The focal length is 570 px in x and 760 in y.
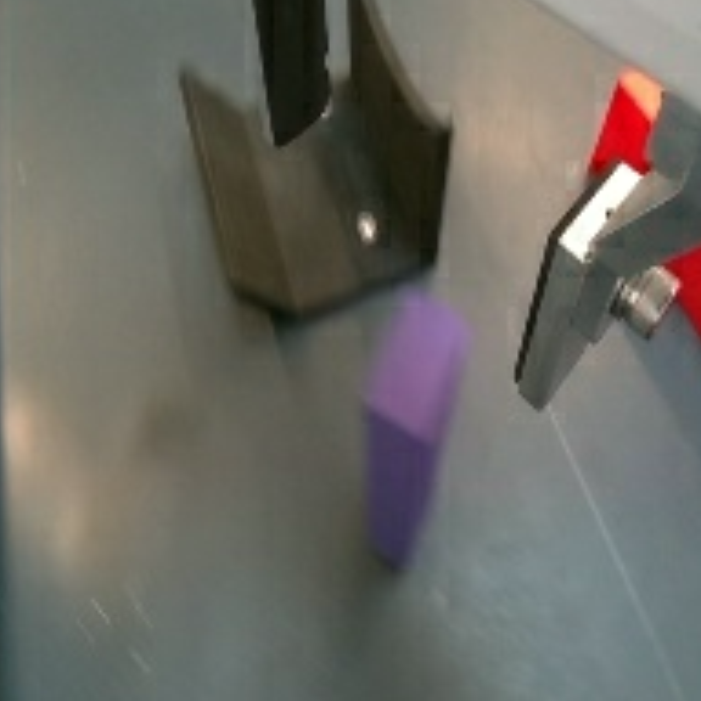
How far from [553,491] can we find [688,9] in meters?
0.215

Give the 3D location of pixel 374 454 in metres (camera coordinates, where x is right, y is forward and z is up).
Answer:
(0.008, 0.178, -0.024)

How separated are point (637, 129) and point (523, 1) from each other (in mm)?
147

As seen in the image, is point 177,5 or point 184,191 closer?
point 184,191

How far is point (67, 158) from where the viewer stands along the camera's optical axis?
13.41 inches

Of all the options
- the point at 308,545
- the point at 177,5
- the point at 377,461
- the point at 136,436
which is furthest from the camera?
the point at 177,5

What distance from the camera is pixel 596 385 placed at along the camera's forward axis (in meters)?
0.271

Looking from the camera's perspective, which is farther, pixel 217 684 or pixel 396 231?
pixel 396 231

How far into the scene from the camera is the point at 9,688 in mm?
229

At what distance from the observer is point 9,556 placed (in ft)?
0.817

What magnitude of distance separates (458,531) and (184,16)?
31.5 cm

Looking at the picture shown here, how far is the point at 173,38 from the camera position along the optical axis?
38.1cm

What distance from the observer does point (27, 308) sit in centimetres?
29.9

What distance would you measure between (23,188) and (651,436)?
13.80 inches

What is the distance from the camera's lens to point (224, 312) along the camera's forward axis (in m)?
0.294

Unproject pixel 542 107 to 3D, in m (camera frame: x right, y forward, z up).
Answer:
(0.120, 0.347, 0.114)

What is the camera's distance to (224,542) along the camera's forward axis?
24.8 centimetres

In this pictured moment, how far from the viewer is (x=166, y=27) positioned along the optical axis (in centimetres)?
38.6

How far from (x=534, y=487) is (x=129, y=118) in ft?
0.932

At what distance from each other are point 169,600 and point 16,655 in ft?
0.197

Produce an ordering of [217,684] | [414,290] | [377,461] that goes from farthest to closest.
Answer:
[414,290], [217,684], [377,461]

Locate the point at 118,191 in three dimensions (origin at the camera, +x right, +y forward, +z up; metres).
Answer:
(-0.132, 0.329, 0.068)

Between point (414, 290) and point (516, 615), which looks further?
point (414, 290)
